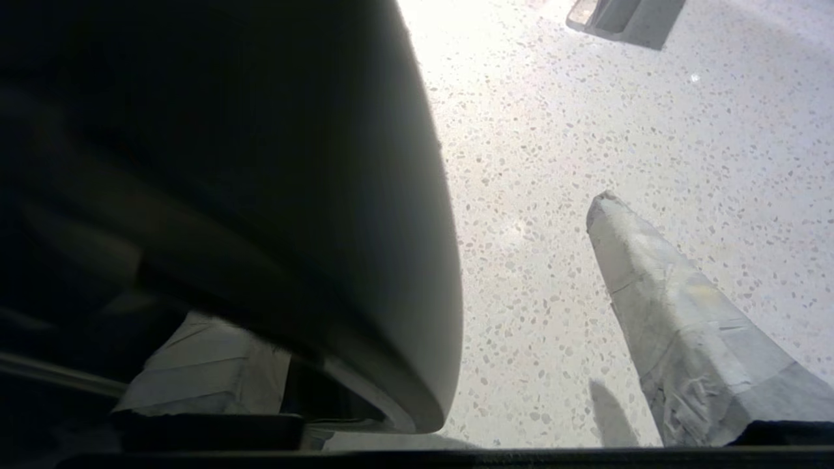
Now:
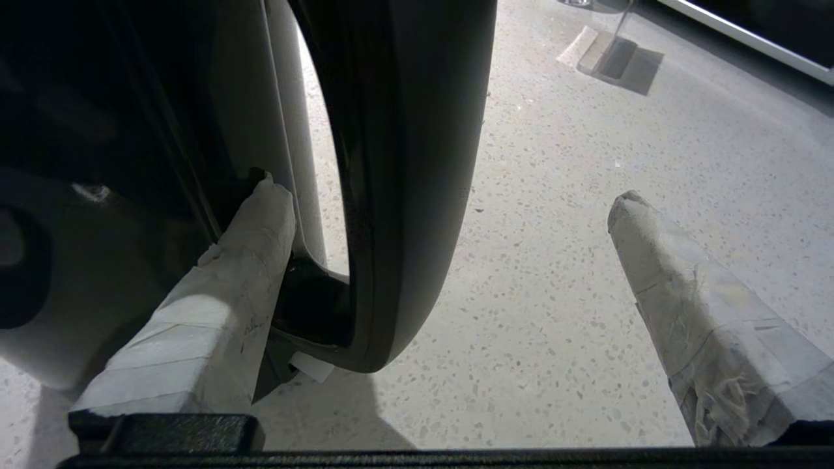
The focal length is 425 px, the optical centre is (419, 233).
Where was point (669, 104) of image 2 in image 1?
[693, 59]
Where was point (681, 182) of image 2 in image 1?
[692, 181]
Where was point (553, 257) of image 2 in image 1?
[493, 318]
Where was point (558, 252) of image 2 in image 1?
[500, 310]
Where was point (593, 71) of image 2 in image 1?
[586, 26]
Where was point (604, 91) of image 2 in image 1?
[600, 53]
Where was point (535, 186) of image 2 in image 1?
[484, 213]
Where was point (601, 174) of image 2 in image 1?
[577, 184]
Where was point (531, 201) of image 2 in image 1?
[475, 236]
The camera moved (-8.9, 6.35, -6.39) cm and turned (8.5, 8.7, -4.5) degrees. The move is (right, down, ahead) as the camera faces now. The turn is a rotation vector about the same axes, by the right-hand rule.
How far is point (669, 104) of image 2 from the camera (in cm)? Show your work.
In image 1: (693, 59)
Lens distortion: small
Corrected for the turn = (693, 59) rotated by (-8.5, -8.7, 4.5) degrees = (609, 156)
Shift in x = 609 - 669 = -60 px
Pixels from centre = 609 - 419 = 190 px
Depth = (focal length * move right - pixels from centre * move ahead) / shift = (425 * (-8.9) - 190 * (-6.39)) / (-60) = (-3782.5 - (-1214.1)) / (-60) = -2568.4 / (-60) = 42.8 cm
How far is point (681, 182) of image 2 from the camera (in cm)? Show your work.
In image 1: (692, 181)
Lens distortion: small
Corrected for the turn = (692, 181) rotated by (-8.5, -8.7, 4.5) degrees = (608, 263)
Shift in y = 263 - 182 = 81 px
Pixels from centre = 263 - 233 = 30 px
Depth = (focal length * move down - pixels from centre * move ahead) / shift = (425 * 6.35 - 30 * (-6.39)) / 81 = (2698.75 - (-191.7)) / 81 = 2890.45 / 81 = 35.7 cm
